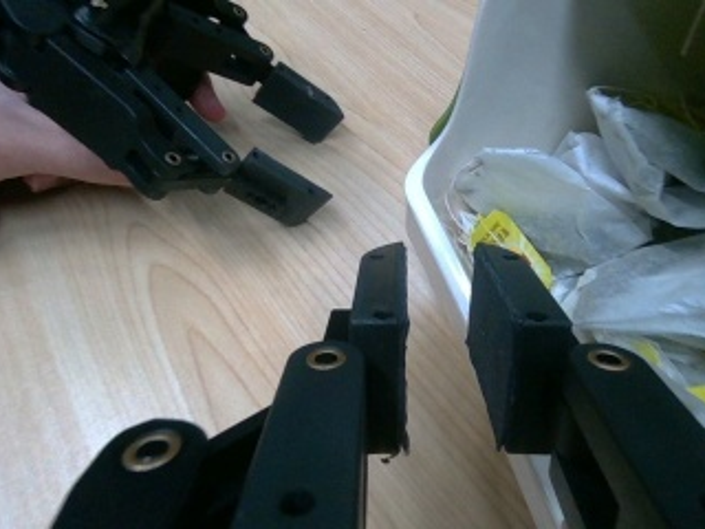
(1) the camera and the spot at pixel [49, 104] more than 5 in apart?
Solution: Yep.
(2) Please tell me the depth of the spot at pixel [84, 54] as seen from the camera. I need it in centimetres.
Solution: 16.4
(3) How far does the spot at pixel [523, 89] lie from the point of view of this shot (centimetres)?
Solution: 14.5
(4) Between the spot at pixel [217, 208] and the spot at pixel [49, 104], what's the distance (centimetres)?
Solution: 7.8
